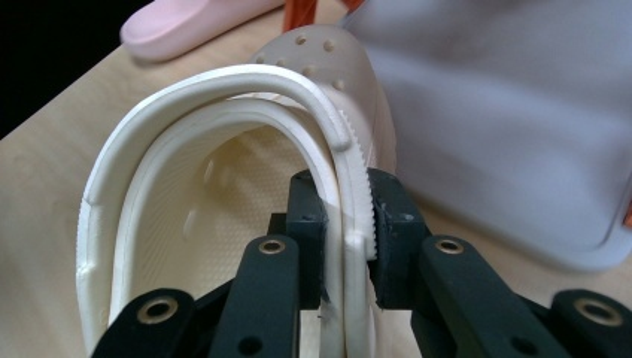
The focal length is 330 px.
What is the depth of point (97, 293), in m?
0.104
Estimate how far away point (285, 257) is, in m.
0.068
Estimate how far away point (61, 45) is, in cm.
40.5
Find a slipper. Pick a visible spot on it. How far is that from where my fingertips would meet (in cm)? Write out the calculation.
Where the fingertips would meet: at (340, 197), depth: about 11.2 cm
Slipper: at (200, 160), depth: about 13.8 cm
Forward = object depth - fingertip depth = 13.8 - 11.2 = 2.6 cm
Right of the fingertips: about -5.8 cm
Down from the fingertips: about -1.4 cm
Total distance = sqrt(forward^2 + right^2 + down^2) = sqrt(2.6^2 + (-5.8)^2 + (-1.4)^2) = 6.5 cm
